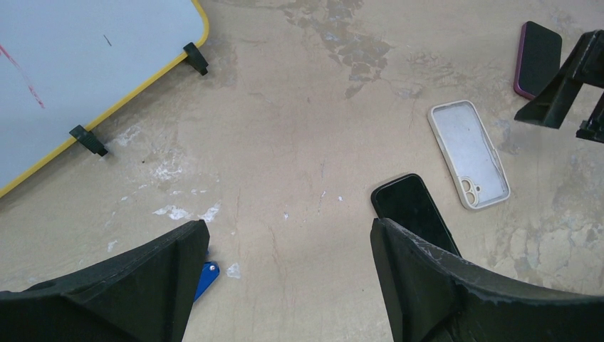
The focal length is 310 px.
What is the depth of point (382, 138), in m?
0.412
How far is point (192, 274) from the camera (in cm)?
12.8
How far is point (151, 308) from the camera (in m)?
0.094
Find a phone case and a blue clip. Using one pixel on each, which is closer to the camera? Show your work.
Phone case: at (471, 154), depth ~ 42.7 cm
Blue clip: at (210, 271), depth ~ 31.1 cm
Comparison: 31.1 < 42.7
Answer: blue clip
